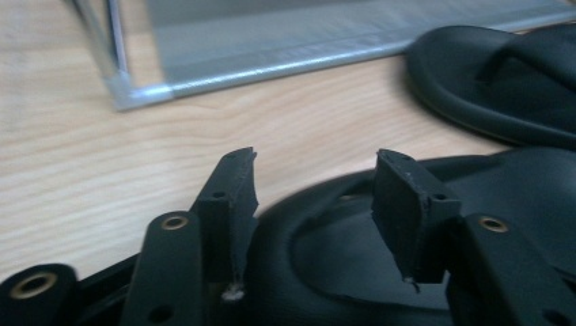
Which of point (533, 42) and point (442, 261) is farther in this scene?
point (533, 42)

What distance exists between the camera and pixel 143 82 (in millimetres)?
205

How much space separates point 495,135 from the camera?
0.668ft

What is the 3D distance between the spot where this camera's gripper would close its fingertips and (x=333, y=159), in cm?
7.6

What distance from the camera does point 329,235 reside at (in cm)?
15.3

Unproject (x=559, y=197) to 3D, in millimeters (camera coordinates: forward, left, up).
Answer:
(168, -155, -20)

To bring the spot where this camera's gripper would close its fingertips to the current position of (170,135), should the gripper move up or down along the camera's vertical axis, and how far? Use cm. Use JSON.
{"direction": "up", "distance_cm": 2.5}

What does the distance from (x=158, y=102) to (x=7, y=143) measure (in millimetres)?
86

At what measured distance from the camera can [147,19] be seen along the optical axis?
242 mm

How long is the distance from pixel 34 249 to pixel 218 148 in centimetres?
10.3

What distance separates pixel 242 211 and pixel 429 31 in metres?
0.240

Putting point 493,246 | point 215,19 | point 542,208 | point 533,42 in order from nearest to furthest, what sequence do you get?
point 493,246 → point 542,208 → point 533,42 → point 215,19

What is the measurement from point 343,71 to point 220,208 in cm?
18.9

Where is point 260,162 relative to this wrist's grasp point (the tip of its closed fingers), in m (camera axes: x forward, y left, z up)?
(0.066, 0.027, 0.008)

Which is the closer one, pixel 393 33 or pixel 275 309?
pixel 275 309

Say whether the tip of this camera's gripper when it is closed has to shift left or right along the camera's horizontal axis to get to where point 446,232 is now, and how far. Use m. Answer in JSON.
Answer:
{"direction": "right", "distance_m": 0.031}

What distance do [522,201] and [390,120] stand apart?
0.091 meters

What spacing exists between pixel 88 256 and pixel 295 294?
10.6 centimetres

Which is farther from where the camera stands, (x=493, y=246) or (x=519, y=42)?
(x=519, y=42)

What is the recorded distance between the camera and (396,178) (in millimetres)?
89

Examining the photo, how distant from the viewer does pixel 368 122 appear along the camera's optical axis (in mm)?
206

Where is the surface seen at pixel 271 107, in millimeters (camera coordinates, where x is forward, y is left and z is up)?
(204, 12, 38)

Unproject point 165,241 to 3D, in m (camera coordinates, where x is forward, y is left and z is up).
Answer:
(0.065, 0.027, -0.017)

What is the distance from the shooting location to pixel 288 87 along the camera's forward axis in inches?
8.54

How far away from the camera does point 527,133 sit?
195mm

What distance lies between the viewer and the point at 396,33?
0.261 m

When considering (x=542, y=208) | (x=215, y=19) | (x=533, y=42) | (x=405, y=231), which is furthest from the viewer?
(x=215, y=19)
